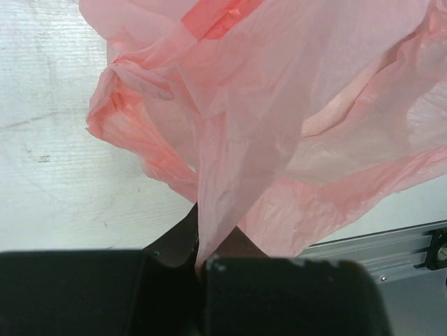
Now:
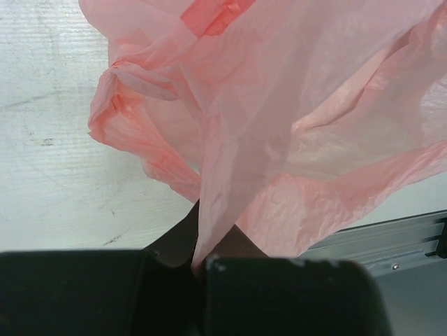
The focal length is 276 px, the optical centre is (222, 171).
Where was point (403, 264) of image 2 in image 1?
[391, 275]
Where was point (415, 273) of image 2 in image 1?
[404, 284]
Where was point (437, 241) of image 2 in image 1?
[425, 253]
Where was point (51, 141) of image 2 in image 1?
[47, 157]
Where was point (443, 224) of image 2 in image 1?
[430, 236]
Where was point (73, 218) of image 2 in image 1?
[68, 230]
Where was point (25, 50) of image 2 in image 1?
[25, 76]
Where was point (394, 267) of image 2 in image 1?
[383, 279]
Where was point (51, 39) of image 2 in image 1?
[49, 66]
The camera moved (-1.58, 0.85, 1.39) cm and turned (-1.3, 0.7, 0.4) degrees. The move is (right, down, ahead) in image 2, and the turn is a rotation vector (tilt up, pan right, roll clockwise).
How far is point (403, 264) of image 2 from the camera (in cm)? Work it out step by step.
Same point in image 1: (391, 275)
Lens distortion: small
Without the rotation = (391, 275) rotated by (1.3, -0.7, -0.4) degrees = (386, 266)
Disparity in x = 386 − 403 = -17 px
Pixels from centre = 386 − 222 = 164 px
Depth = (focal length × move right − pixels from centre × move ahead) / disparity = (276 × (-1.58) − 164 × 1.39) / (-17) = (-436.08 − 227.96) / (-17) = -664.04 / (-17) = 39.1 cm
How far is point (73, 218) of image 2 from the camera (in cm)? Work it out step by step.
Same point in image 1: (68, 230)
Lens distortion: small
Without the rotation = (68, 230) rotated by (1.3, -0.7, -0.4) degrees = (65, 225)
Disparity in x = 65 − 73 = -8 px, too small to triangulate
Depth ≈ 24.5 cm
